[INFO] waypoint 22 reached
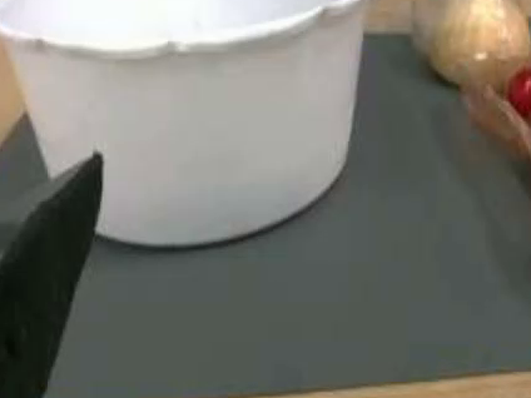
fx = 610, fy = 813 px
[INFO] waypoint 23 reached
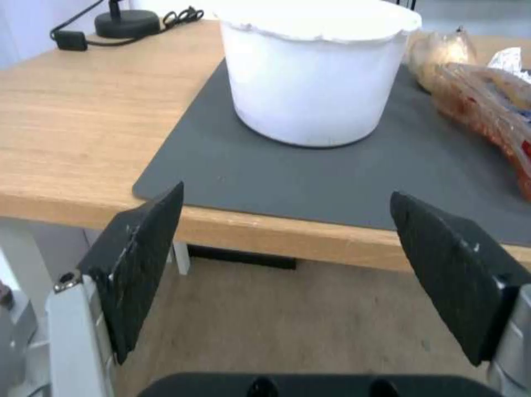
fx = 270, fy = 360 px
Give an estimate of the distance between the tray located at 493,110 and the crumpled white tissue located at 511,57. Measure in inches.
9.0 in
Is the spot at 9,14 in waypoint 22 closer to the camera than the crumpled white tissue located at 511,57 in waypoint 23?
yes
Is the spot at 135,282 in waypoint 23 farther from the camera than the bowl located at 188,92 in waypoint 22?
no
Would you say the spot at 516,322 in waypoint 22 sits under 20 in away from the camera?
yes
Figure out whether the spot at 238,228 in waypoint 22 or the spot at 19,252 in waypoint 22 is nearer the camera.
the spot at 19,252 in waypoint 22
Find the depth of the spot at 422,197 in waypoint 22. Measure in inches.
14.0 in
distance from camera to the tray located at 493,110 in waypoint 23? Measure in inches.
11.1 in
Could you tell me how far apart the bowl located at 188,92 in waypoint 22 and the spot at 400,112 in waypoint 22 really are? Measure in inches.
8.2 in
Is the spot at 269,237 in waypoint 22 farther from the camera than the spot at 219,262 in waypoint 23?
no
